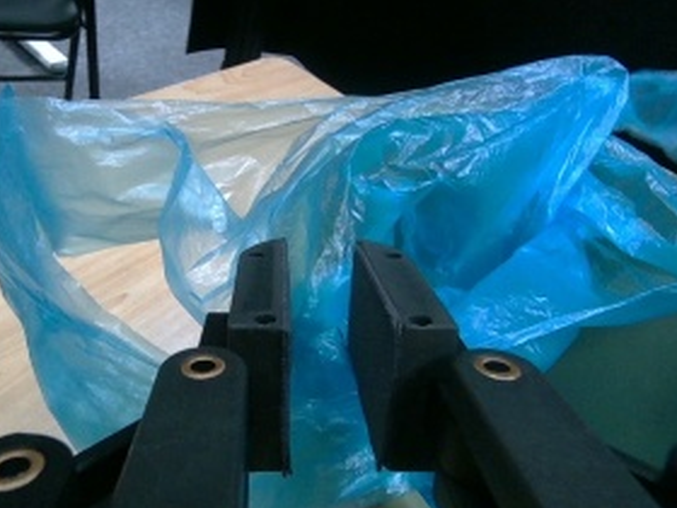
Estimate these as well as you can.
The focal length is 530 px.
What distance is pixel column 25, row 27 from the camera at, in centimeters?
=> 87.5 centimeters
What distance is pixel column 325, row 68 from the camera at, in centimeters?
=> 155.5 centimeters
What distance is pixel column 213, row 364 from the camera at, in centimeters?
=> 6.9 centimeters
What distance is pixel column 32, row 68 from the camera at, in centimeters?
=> 144.7 centimeters
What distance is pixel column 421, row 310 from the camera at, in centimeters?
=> 8.1 centimeters
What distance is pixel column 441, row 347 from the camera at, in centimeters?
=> 7.7 centimeters
